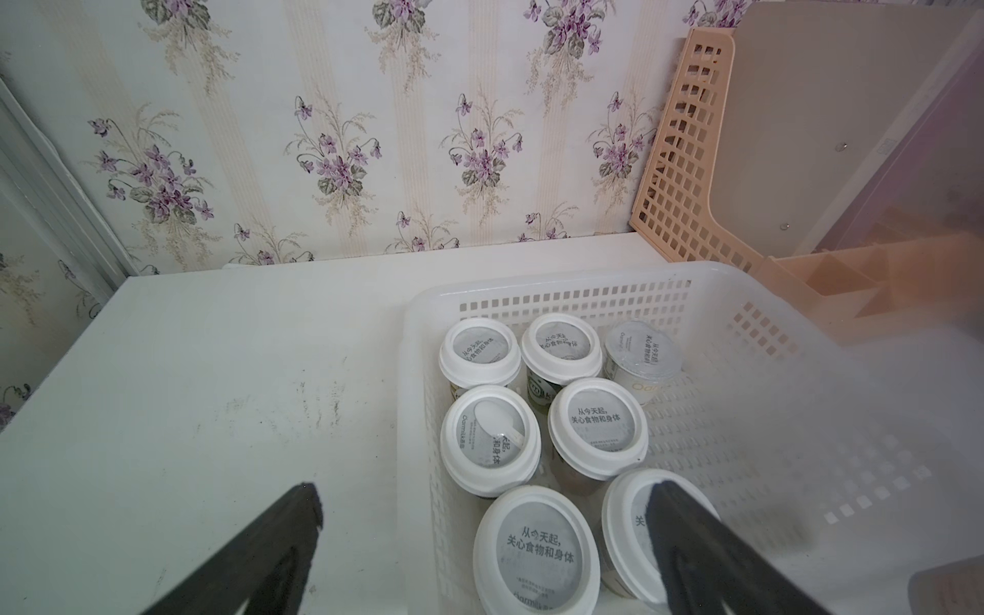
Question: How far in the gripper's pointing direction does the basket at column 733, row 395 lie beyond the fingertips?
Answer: About 212 millimeters along the axis.

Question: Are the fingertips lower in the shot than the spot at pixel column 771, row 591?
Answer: No.

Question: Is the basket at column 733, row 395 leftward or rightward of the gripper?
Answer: I'm going with right.

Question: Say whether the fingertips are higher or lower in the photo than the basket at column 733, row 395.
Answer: The fingertips are lower in the photo.

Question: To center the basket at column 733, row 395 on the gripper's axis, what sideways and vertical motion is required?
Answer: It's 253 millimeters to the right and 150 millimeters down.

